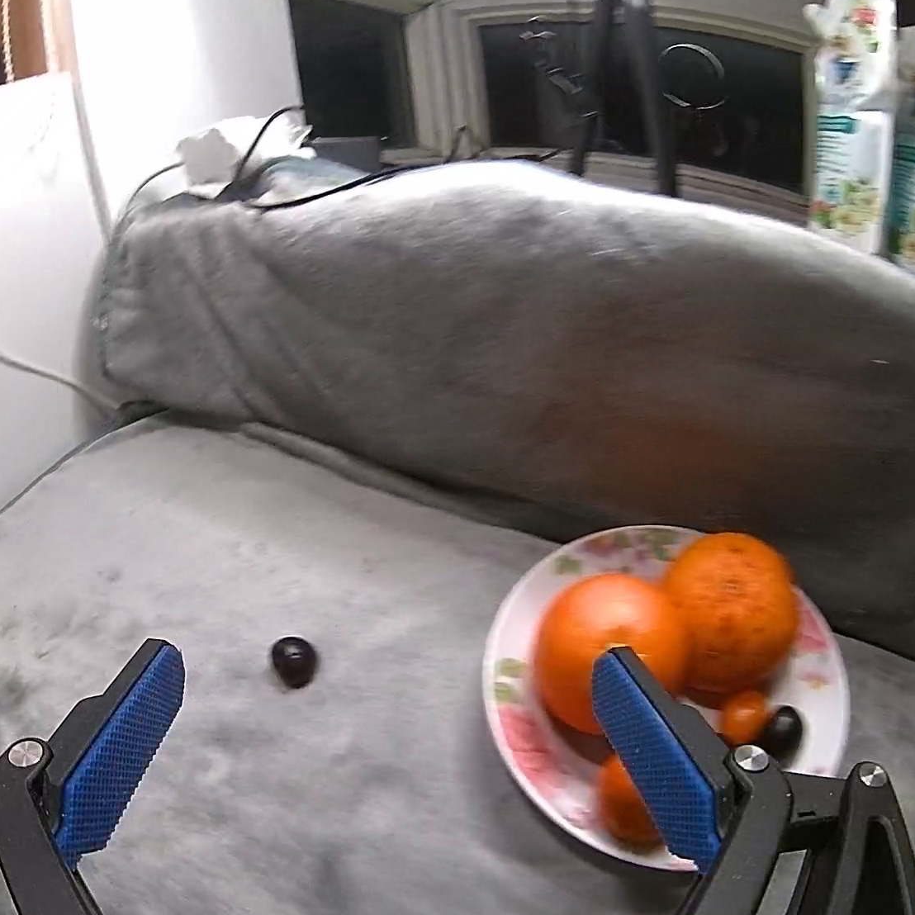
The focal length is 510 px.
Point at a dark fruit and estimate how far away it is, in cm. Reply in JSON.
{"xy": [296, 660], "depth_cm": 23.4}
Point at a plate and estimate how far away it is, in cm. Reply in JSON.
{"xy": [552, 760], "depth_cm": 17.4}
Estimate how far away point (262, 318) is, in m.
0.321
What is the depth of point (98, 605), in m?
0.290
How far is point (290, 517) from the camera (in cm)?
33.7
